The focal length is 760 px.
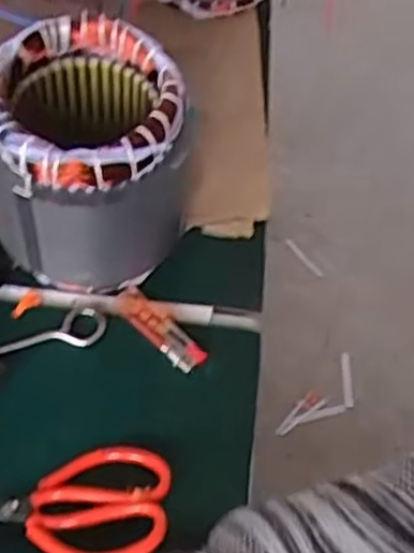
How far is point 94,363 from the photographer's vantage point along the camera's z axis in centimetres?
58.6

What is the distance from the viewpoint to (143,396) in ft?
1.889

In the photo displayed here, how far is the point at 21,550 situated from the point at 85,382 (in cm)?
13.9

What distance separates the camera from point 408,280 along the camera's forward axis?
1519 millimetres

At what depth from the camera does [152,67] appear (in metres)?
0.549

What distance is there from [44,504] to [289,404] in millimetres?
878

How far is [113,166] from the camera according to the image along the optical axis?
487 millimetres

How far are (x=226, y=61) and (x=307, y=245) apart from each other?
2.515 ft

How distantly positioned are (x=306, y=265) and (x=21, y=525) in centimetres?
107.5

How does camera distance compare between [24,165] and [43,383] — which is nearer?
[24,165]

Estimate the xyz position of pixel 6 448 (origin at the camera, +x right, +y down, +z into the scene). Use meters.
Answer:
(-0.146, 0.125, 0.545)

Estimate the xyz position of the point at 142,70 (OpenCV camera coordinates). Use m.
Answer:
(-0.047, -0.148, 0.556)

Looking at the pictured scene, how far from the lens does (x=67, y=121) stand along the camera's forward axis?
599 mm

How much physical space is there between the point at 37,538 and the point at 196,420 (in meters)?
0.147

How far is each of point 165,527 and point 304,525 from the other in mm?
290

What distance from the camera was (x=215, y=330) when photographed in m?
0.609

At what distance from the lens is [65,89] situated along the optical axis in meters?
0.575

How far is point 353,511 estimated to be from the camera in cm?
21.4

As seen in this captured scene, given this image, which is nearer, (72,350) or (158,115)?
(158,115)

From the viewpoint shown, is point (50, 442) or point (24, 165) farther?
point (50, 442)

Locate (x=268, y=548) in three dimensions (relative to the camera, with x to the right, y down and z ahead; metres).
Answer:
(0.017, 0.077, 0.212)
